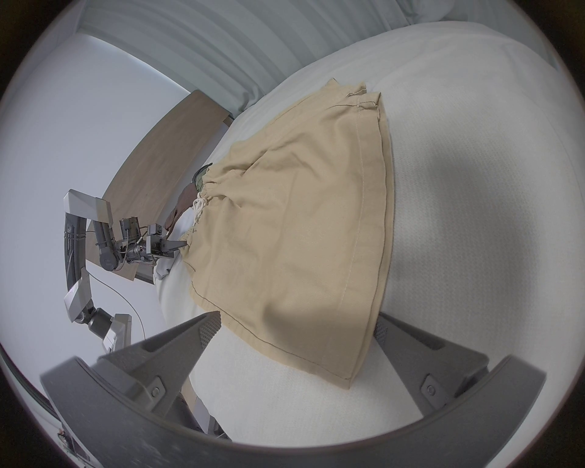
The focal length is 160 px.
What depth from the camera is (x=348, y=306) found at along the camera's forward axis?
0.091m

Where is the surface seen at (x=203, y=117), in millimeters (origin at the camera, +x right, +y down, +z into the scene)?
(-707, -948, 986)

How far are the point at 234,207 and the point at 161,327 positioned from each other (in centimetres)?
120.9

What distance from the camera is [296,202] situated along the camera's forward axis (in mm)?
163

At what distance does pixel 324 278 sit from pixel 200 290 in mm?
166

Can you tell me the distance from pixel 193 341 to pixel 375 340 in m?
0.098

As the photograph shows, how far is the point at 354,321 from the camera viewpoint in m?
0.085

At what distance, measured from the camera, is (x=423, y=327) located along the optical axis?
2.40 inches

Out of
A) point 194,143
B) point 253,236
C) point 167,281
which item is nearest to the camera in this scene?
point 253,236

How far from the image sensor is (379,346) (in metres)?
0.072

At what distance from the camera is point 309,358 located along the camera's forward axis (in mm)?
90

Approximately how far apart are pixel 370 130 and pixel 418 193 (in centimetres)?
6.6

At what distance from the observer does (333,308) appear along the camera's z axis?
9.6 centimetres

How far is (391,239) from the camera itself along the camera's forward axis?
0.297ft

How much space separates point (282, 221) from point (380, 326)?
0.131m

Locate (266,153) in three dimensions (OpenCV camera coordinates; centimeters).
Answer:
(-3.5, -11.3, 20.4)

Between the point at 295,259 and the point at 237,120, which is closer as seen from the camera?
the point at 295,259

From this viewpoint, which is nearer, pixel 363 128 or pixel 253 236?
pixel 363 128

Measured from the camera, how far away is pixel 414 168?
9.4 cm

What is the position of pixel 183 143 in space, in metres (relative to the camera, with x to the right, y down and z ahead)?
(-0.777, -0.659, 0.906)

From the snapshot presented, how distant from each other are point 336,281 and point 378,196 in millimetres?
68

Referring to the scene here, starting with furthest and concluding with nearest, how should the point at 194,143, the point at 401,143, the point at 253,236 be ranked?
the point at 194,143, the point at 253,236, the point at 401,143

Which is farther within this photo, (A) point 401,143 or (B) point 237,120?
(B) point 237,120
